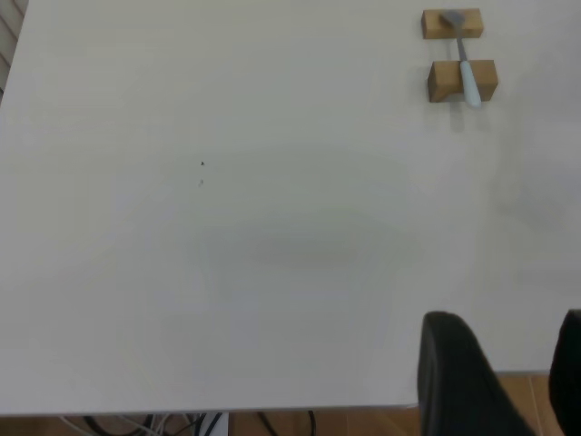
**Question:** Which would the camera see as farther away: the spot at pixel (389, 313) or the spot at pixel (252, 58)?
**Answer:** the spot at pixel (252, 58)

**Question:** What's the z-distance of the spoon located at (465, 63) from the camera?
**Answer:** 53.9 centimeters

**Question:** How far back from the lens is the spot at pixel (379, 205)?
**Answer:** 51.4 centimeters

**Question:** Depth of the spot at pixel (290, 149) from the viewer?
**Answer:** 54.5 centimeters

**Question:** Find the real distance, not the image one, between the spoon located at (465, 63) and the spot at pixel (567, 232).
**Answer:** 18.5 centimeters

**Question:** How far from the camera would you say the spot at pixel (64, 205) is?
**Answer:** 52.4 centimeters

